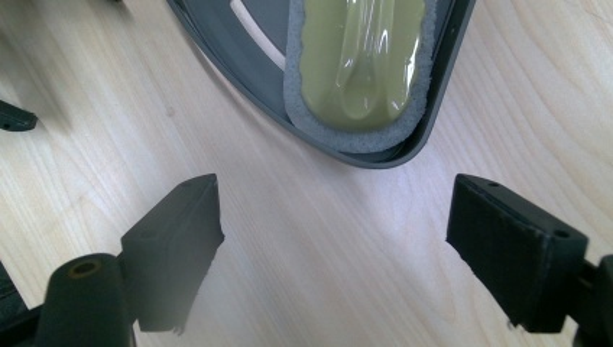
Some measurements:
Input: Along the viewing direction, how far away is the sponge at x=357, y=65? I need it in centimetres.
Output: 15.4 centimetres.
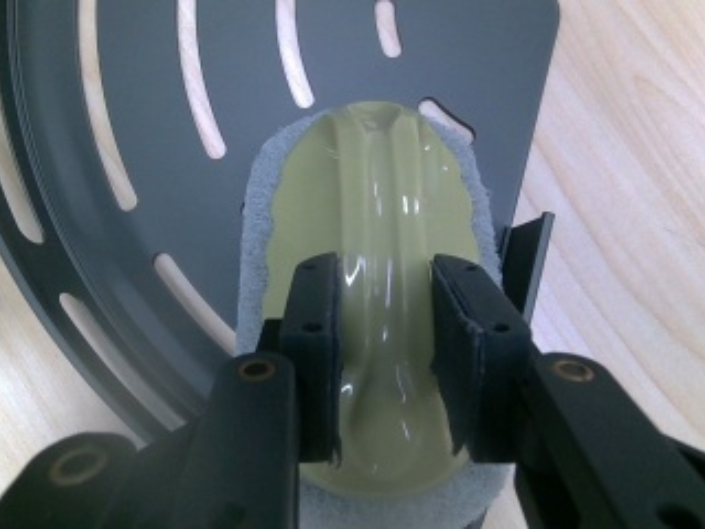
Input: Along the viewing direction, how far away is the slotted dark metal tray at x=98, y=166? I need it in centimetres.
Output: 18.5 centimetres.
